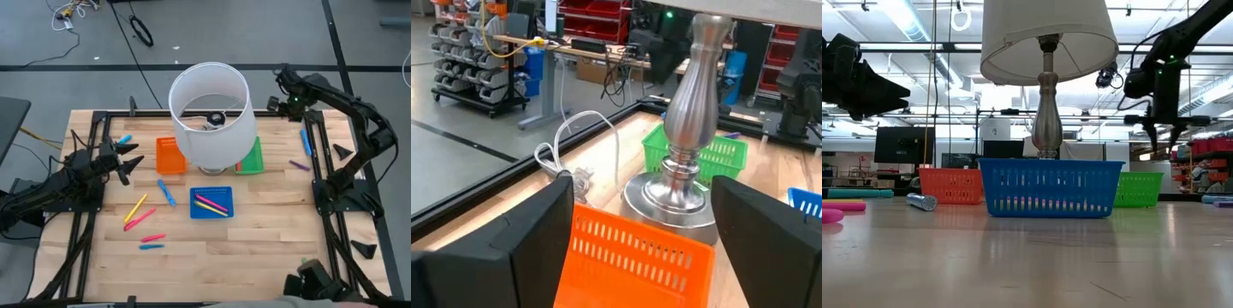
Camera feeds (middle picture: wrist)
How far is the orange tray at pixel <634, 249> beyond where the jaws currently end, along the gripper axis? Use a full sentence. To be level with the orange tray at pixel <634, 249>, the gripper must still advance 14.4 cm.
